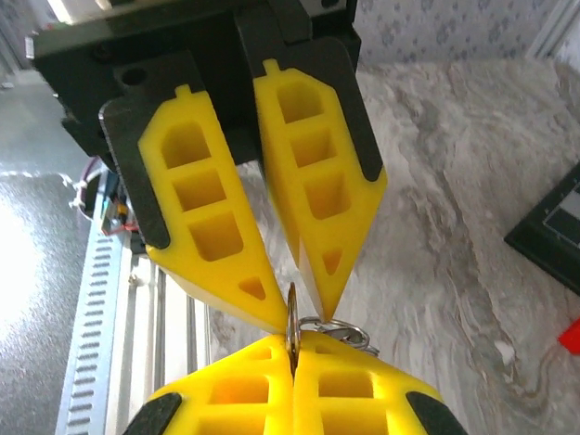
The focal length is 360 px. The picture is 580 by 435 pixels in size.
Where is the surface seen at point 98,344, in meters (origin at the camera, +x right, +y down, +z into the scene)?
(-0.184, 0.122, 0.346)

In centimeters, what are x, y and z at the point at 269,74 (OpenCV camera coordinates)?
(-0.5, -3.6, 9.1)

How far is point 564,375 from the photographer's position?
0.353m

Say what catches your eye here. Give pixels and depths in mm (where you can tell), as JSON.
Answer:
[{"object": "key", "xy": [290, 313], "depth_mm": 87}, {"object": "keyring", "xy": [342, 329]}]

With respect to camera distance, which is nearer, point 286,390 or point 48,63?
point 286,390

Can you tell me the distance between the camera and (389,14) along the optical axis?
65.7 cm

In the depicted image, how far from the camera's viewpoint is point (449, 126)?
1.881ft

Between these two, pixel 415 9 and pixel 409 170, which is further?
pixel 415 9

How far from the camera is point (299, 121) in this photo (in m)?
0.090

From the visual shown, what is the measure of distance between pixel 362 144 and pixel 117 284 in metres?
0.367

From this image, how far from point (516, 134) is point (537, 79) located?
7.74 inches

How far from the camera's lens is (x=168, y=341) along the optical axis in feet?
1.154

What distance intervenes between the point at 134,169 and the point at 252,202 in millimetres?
375

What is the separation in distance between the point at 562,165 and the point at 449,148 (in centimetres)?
16.8

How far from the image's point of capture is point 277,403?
6.1 cm

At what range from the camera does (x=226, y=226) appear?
0.088 m

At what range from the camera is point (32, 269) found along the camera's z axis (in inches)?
15.31
